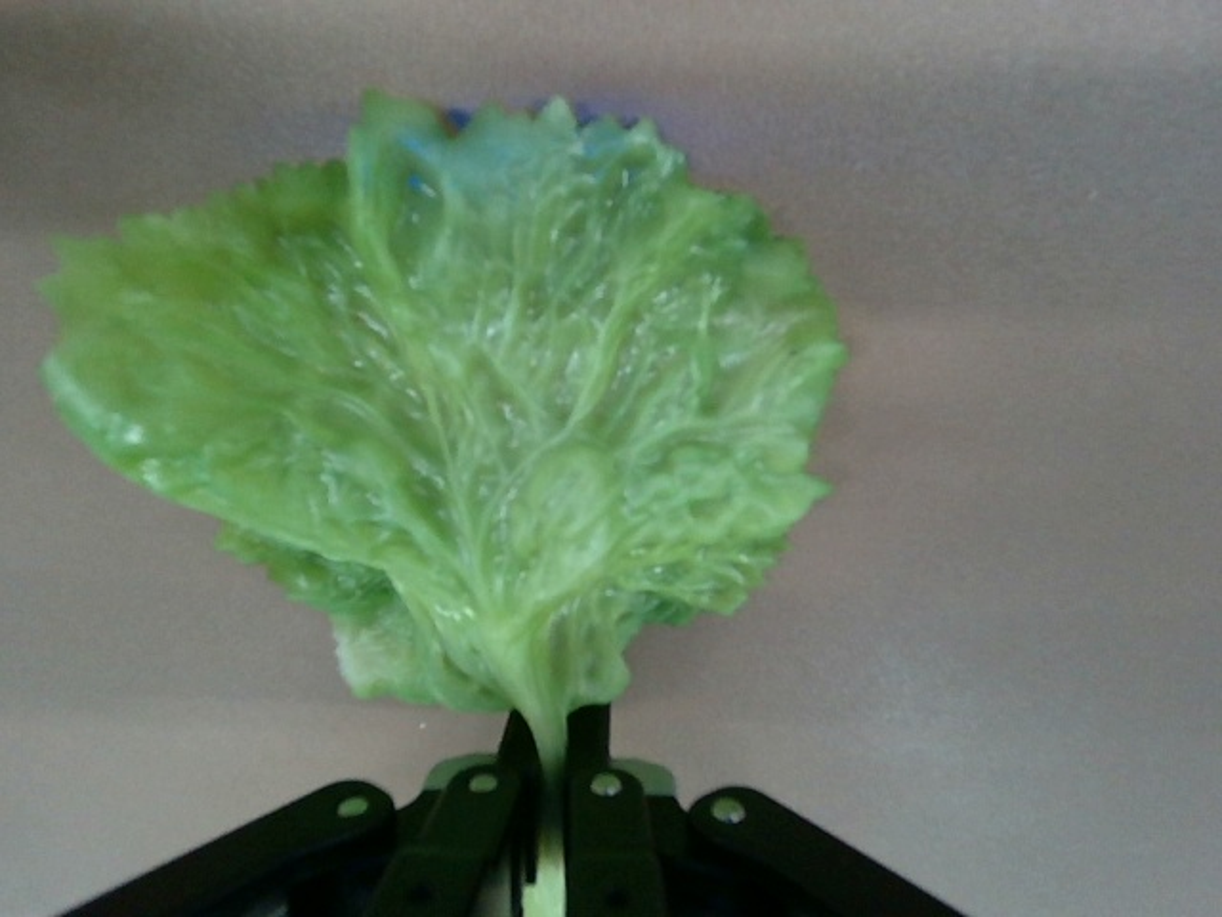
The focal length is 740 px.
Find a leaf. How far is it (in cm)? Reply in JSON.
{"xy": [476, 419], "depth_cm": 10.3}
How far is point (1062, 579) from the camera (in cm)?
14.6
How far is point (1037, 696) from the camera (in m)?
0.16
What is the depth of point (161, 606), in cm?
15.4
